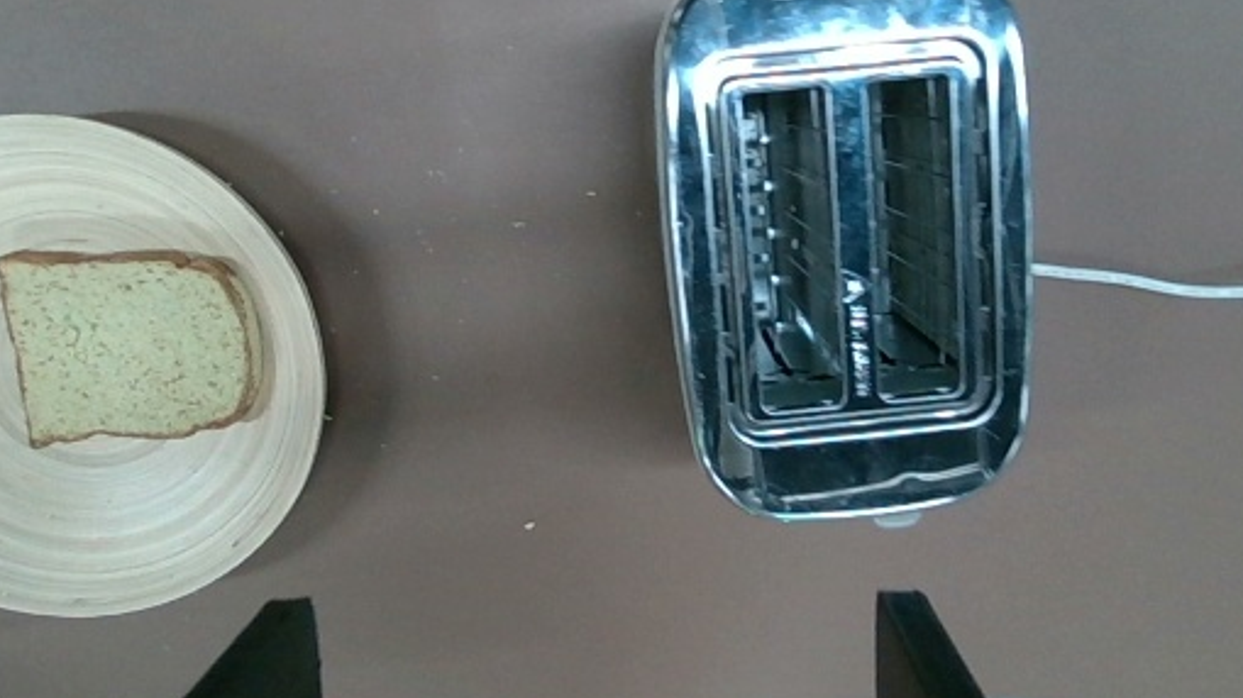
Measured side to side, is the toast at (130, 345) larger than 21 centimetres? Reply YES or NO.
NO.
what depth is the plate at (145, 521) at
58.5 centimetres.
how far away is the toast at (130, 345) from the camera in this shot
56.6 centimetres.
